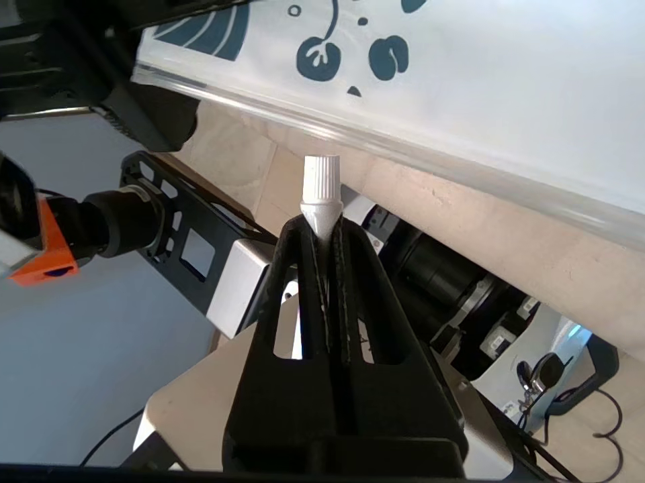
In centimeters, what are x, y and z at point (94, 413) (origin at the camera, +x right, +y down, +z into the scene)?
(-65.1, 49.2, 116.4)

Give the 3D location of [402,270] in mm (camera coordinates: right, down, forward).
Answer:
(162, 59, 903)

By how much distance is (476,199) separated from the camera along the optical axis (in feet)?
0.623

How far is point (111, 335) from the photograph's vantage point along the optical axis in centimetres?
113.6

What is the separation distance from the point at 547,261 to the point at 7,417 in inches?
48.56

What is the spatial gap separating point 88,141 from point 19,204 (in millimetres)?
1611

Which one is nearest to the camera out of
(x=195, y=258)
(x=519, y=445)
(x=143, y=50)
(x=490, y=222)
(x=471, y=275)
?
(x=143, y=50)

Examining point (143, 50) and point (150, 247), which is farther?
point (150, 247)

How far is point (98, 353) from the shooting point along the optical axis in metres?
1.118

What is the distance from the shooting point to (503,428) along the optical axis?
456 mm

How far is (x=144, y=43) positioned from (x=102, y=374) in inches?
48.70

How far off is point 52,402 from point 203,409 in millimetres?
1005

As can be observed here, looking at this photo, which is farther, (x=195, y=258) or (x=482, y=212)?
(x=195, y=258)

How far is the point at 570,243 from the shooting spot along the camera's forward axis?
0.564 feet

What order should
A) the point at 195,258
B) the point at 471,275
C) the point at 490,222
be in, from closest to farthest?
1. the point at 490,222
2. the point at 195,258
3. the point at 471,275

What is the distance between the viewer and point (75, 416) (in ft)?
3.670

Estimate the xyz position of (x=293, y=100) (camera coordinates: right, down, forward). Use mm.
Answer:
(-9, -43, 130)

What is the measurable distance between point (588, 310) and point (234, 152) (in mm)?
1363

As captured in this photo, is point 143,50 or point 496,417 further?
point 496,417

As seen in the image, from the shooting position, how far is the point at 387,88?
0.121 metres

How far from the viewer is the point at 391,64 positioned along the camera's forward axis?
0.398ft

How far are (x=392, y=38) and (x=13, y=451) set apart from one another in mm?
1317

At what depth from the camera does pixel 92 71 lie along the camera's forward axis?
151mm
